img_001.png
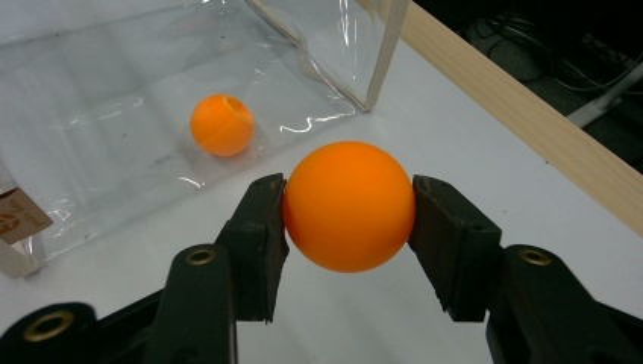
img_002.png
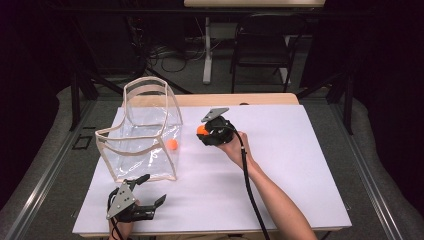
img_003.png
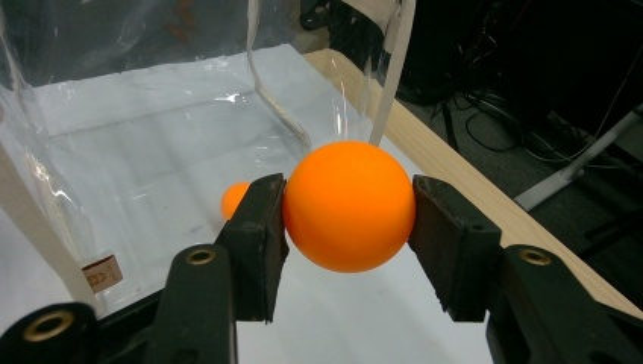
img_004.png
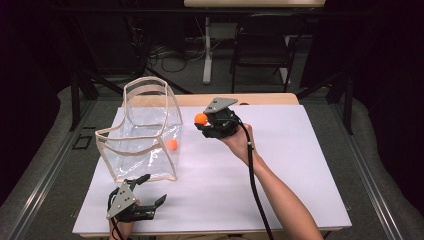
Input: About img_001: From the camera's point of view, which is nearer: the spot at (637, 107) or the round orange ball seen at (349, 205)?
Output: The round orange ball seen at (349, 205).
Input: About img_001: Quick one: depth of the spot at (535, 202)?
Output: 245mm.
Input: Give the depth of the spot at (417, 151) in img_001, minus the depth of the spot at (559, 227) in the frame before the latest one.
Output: -1016mm.
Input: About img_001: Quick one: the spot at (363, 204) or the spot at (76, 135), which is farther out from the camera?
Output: The spot at (76, 135).
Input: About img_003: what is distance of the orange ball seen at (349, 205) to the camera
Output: 80mm.
